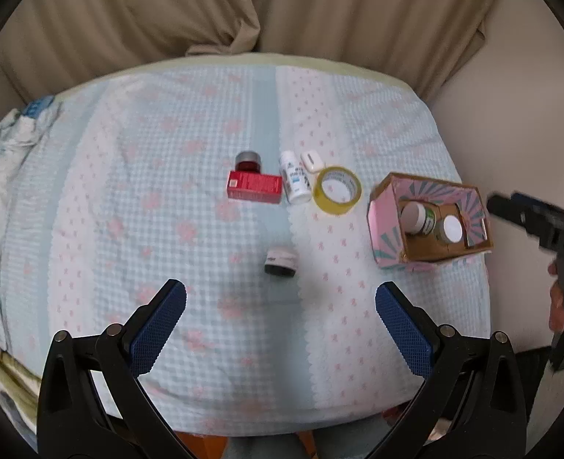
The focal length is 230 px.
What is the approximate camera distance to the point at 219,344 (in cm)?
33.9

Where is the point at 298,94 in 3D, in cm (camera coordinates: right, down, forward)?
(4.6, -37.1, 54.7)

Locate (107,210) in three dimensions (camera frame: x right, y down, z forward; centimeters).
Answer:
(-37.2, -3.5, 37.6)

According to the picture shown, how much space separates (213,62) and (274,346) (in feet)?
2.599

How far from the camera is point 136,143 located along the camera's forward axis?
43.3 cm

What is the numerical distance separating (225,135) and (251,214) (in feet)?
0.666

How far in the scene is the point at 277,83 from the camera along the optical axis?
0.552 m

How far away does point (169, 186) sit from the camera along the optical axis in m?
0.417

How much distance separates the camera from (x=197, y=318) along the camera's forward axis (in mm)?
348

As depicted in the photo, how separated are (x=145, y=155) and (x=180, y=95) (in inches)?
8.39

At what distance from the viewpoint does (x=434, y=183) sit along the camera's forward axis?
40.8cm

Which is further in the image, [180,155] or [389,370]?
[180,155]

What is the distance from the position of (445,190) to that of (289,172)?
37.1 cm

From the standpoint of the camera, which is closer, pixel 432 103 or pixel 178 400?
pixel 178 400

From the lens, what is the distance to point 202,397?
0.297m

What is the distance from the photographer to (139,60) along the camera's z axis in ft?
1.807

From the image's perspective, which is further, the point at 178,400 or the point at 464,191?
the point at 464,191

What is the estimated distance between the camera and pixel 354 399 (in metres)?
0.326

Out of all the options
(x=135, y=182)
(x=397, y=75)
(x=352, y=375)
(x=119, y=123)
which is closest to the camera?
(x=352, y=375)

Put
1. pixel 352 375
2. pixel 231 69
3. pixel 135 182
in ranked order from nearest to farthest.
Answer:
pixel 352 375 < pixel 135 182 < pixel 231 69

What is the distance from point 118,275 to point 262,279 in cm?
28.0

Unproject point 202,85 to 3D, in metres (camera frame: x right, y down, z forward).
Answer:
(-0.224, -0.405, 0.517)

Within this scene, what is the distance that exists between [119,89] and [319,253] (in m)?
0.768
